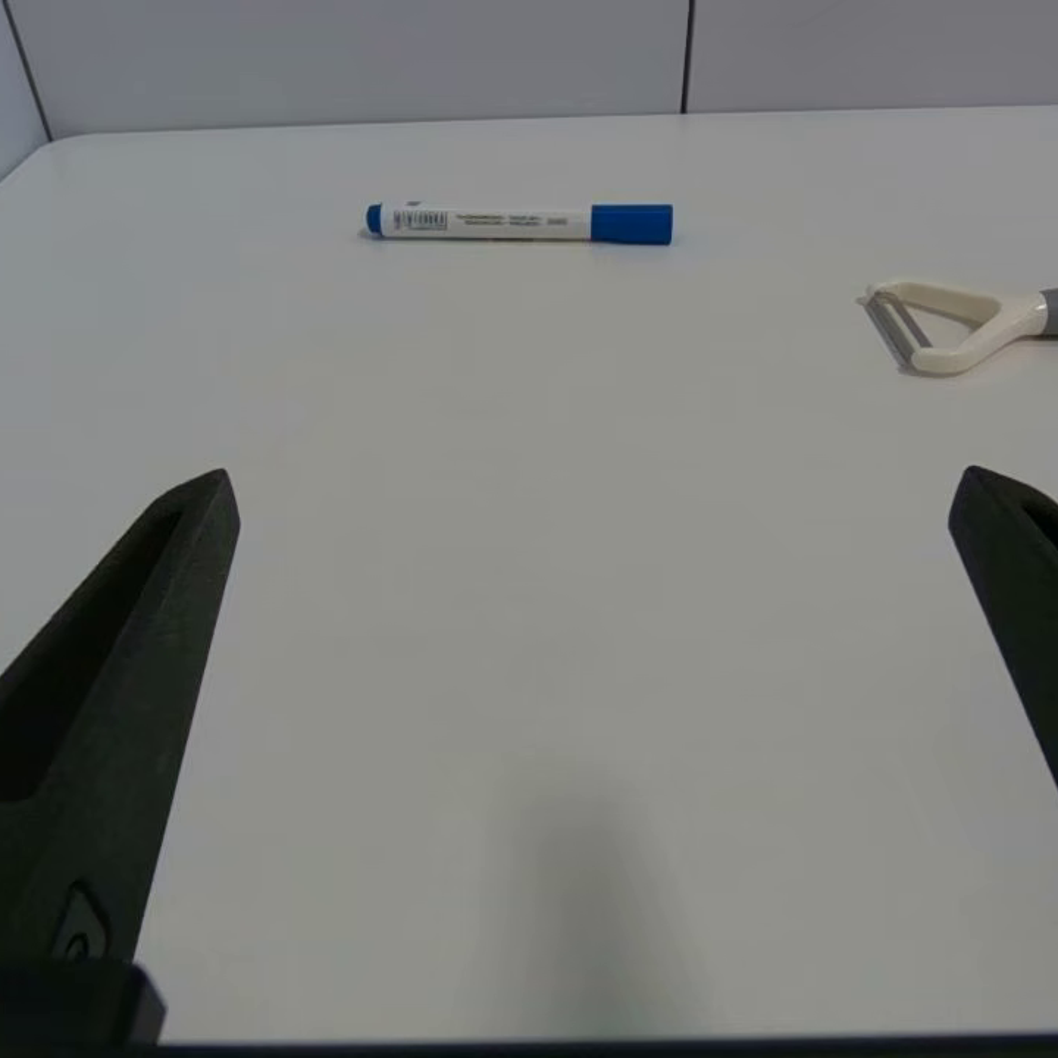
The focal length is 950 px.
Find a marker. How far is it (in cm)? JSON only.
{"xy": [394, 222], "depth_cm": 45.6}
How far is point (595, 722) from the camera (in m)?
0.24
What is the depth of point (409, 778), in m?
0.23
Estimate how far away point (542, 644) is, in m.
0.26
